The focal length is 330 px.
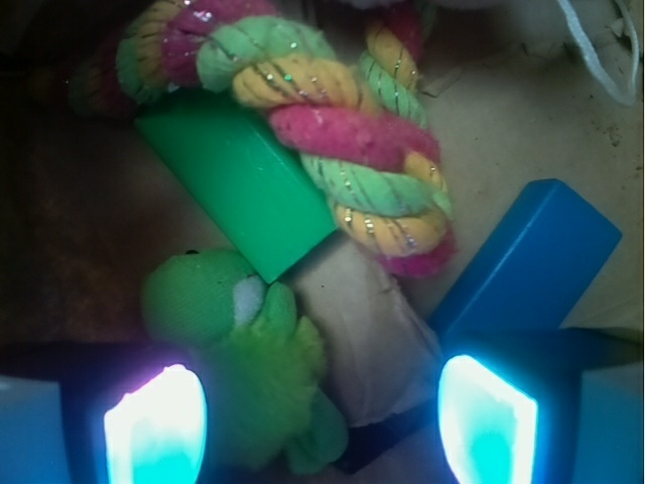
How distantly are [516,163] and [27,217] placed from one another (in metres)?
0.160

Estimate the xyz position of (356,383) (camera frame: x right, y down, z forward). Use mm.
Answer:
(16, 44, 105)

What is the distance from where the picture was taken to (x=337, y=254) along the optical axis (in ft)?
0.348

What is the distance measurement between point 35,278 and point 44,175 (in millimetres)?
36

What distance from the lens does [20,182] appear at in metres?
0.098

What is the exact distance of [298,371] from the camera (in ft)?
0.272

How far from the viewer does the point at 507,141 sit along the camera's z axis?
106mm

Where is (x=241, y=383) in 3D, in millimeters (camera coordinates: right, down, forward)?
(-16, 33, 79)

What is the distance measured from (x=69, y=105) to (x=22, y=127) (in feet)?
0.075

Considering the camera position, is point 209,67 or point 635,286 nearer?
point 209,67

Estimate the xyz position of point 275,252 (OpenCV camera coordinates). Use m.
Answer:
(-0.009, 0.002, 0.094)

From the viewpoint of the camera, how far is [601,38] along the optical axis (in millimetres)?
96

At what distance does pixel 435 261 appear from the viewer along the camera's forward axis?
7.1cm

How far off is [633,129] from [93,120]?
18.7 centimetres

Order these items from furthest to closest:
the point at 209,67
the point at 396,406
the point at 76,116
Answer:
the point at 76,116 → the point at 396,406 → the point at 209,67

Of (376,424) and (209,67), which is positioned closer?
(209,67)

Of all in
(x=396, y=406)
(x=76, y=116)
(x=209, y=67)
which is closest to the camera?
(x=209, y=67)

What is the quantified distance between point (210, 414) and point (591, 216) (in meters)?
0.120

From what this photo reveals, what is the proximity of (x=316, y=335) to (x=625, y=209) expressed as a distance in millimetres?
114

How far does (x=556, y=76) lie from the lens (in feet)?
0.332

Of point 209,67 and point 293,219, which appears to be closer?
point 209,67

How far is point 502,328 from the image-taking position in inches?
3.88

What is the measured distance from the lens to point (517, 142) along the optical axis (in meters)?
0.106
